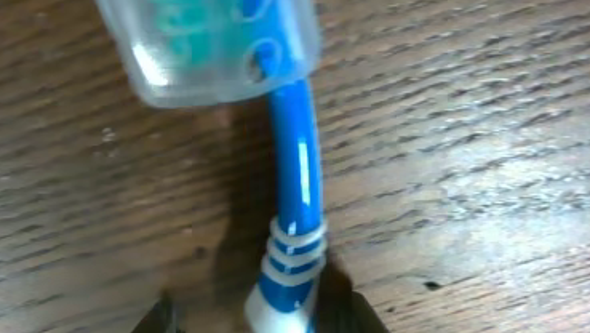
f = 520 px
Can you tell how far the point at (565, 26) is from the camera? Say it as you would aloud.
eight centimetres
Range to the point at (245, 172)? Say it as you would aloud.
eight centimetres
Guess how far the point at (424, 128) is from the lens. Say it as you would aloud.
eight centimetres
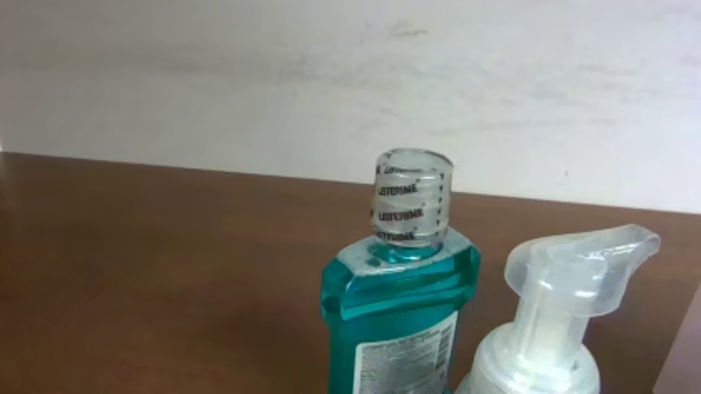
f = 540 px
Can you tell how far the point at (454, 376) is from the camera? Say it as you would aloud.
thirty-five centimetres
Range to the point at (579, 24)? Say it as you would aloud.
fifty-five centimetres
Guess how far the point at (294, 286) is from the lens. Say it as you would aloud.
forty-four centimetres
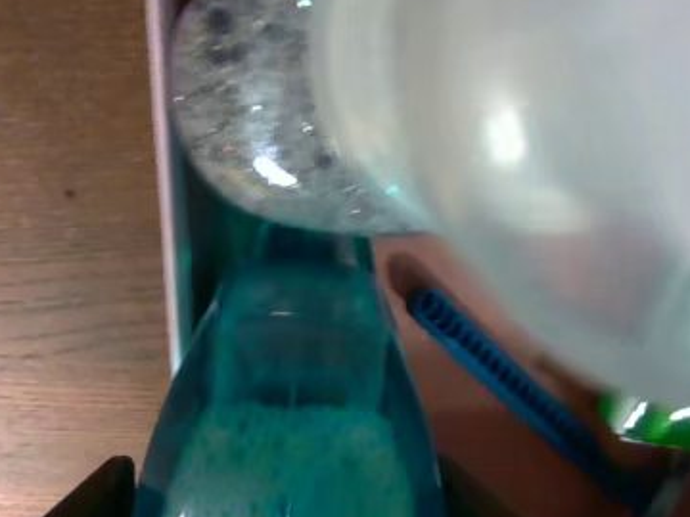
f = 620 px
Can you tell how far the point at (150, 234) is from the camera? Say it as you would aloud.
twenty centimetres
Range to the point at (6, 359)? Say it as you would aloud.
twenty centimetres
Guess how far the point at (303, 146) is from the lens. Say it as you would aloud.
eight centimetres
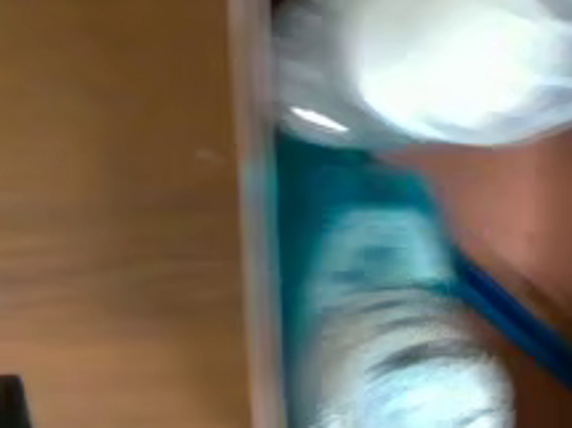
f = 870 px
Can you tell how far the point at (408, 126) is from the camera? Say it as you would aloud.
twenty centimetres
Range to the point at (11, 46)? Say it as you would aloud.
thirty-one centimetres
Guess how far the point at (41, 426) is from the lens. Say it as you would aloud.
thirty-four centimetres
